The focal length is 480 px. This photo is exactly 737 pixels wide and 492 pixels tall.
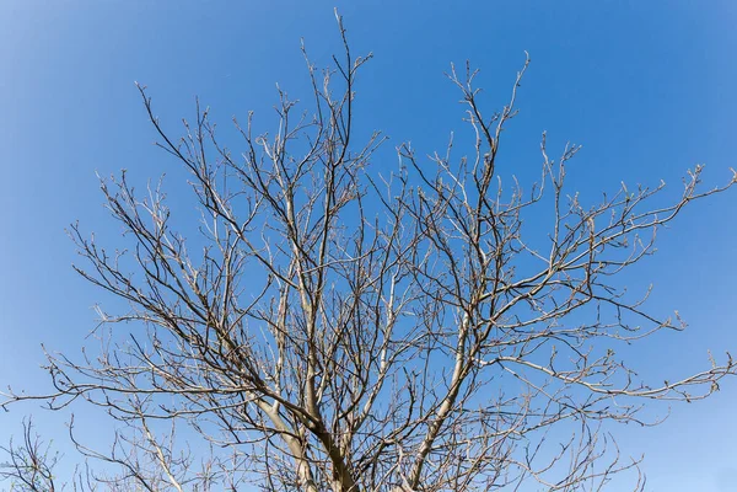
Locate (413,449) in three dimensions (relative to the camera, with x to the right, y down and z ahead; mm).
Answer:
(288, 1307, 3090)

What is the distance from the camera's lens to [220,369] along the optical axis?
2.51 meters

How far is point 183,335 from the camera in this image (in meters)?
2.59

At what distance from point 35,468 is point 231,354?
2558 mm

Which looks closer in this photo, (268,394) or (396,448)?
(268,394)

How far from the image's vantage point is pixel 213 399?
10.3 feet

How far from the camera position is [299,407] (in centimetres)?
271

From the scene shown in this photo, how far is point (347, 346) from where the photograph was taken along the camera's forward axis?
2.87m

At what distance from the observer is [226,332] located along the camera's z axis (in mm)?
2549

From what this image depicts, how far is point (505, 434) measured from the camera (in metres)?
2.65

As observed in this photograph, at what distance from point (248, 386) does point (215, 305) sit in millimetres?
494

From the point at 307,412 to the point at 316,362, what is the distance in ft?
1.06

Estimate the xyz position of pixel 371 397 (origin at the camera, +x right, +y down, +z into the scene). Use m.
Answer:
(0.02, 1.09, 3.46)

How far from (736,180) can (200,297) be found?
2892 millimetres

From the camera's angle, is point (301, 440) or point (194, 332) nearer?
point (194, 332)

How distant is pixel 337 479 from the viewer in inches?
110

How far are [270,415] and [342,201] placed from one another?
1544mm

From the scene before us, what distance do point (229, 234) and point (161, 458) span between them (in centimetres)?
250

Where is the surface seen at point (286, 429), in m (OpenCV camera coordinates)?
(-0.54, 1.22, 3.20)

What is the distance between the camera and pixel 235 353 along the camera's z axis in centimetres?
262
